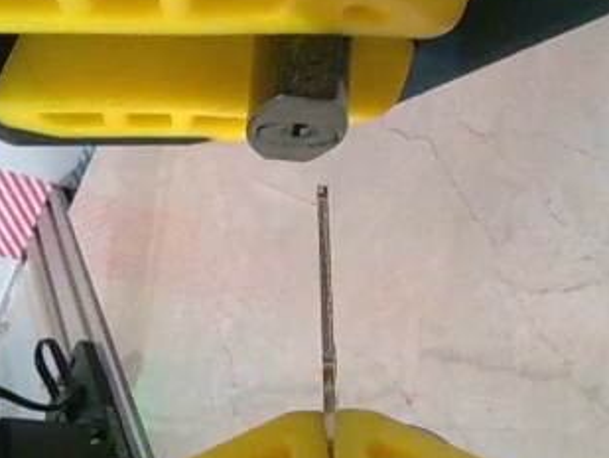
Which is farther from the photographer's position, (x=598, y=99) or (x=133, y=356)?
(x=133, y=356)

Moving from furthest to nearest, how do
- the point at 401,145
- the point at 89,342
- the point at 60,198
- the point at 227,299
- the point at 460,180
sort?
the point at 60,198 > the point at 89,342 > the point at 227,299 > the point at 401,145 > the point at 460,180

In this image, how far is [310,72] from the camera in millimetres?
92

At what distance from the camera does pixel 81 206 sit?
2.101ft

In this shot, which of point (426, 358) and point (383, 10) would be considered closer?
point (383, 10)

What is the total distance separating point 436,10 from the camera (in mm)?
88

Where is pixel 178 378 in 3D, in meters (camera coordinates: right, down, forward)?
(-0.070, 0.082, 0.440)

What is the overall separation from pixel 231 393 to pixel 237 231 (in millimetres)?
86

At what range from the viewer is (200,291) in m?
0.44

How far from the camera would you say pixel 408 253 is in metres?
0.31

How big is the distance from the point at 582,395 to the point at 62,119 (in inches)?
7.04

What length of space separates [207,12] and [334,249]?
0.27 meters

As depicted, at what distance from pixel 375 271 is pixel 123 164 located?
318 millimetres

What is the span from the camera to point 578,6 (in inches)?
3.48

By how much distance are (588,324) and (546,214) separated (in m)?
0.04

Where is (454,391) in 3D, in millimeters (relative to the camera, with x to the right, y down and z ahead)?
(53, 57, 276)

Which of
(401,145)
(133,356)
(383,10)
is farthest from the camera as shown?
(133,356)

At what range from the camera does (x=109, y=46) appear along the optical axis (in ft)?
0.37

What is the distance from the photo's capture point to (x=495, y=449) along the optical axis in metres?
0.26

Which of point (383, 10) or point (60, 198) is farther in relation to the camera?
point (60, 198)

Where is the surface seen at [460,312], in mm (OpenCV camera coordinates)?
(56, 30, 282)

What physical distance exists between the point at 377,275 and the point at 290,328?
61 millimetres

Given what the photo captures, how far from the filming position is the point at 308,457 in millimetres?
81
